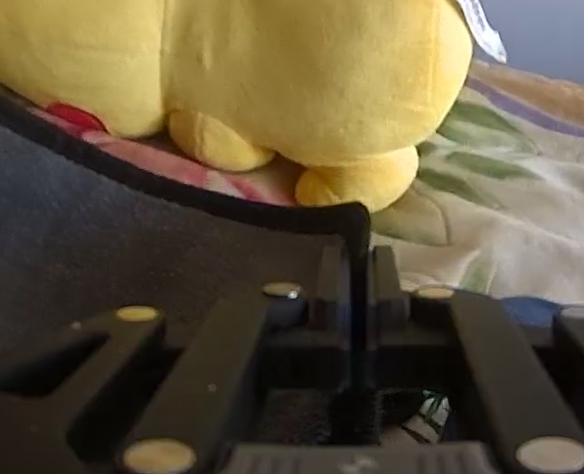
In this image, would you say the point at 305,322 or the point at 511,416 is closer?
the point at 511,416

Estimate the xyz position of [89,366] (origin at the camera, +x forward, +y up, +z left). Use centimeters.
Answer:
(7.8, -1.6, 2.4)

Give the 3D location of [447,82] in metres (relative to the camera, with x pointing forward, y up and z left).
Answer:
(0.390, 0.093, -0.094)

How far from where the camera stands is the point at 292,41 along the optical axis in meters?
0.386

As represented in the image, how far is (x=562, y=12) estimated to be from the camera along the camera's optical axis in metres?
1.239

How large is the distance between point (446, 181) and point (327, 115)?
0.122 m

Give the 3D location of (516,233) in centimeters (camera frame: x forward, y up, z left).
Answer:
(42.8, 0.0, -14.8)

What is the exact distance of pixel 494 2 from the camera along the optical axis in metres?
1.283

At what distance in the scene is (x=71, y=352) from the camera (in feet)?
0.278

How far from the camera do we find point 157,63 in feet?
1.368

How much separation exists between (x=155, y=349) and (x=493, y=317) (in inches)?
1.79

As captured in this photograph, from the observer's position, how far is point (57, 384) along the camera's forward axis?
0.081 meters

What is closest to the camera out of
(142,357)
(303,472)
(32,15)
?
(303,472)

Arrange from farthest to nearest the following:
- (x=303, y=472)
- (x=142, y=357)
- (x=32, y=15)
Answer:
(x=32, y=15) > (x=142, y=357) > (x=303, y=472)

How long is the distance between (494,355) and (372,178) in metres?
0.351

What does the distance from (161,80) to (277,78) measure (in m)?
0.082

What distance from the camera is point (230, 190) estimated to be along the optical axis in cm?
42.8

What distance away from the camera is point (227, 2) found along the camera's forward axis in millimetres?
397

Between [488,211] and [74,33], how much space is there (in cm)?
30.3

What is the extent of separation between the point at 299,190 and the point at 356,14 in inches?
4.95

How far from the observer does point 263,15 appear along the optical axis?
390 mm

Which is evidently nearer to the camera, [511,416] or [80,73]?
[511,416]

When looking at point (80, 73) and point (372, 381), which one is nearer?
point (372, 381)
